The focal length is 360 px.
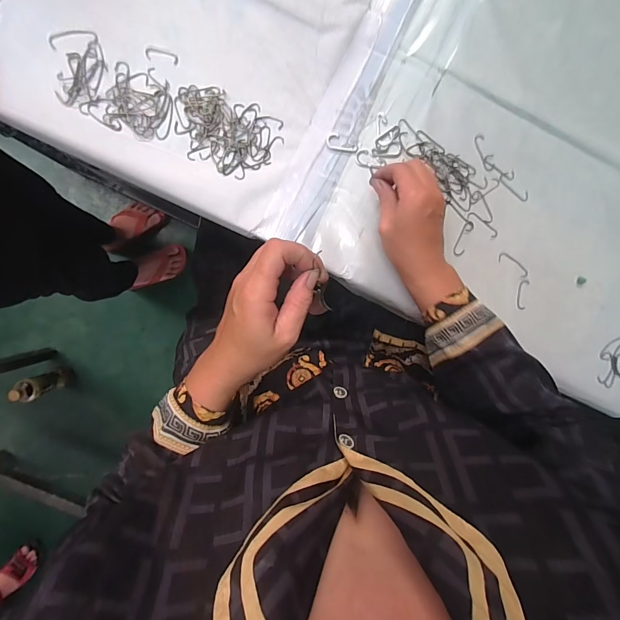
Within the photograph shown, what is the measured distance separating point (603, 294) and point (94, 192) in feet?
4.366

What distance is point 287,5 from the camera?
38.7cm

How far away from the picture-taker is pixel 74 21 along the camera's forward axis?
37.8 centimetres

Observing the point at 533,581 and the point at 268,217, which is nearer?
the point at 533,581

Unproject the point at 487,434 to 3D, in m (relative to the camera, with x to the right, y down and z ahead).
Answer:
(0.127, 0.089, 0.254)

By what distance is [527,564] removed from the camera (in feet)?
0.628

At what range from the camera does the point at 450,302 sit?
34.1 cm

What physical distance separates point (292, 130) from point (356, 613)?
42.0cm

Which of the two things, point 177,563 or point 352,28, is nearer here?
point 177,563

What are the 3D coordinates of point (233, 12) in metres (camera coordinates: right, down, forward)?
(-0.083, -0.324, 0.387)

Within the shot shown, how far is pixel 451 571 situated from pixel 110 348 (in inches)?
50.30

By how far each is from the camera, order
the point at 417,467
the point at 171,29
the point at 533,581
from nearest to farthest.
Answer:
the point at 533,581
the point at 417,467
the point at 171,29

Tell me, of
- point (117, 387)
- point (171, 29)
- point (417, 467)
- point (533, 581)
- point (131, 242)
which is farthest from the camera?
point (117, 387)

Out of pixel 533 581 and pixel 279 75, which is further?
pixel 279 75

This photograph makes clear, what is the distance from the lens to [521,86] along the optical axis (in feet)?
1.338

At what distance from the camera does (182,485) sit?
0.844 feet

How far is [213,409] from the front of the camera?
0.294m

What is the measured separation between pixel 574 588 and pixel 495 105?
445mm

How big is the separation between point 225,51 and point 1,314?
1223mm

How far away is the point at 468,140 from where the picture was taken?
1.340 feet

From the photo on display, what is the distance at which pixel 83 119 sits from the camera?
38.3 centimetres

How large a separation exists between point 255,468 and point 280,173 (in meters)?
0.303

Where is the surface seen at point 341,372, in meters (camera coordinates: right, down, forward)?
(0.032, 0.063, 0.358)
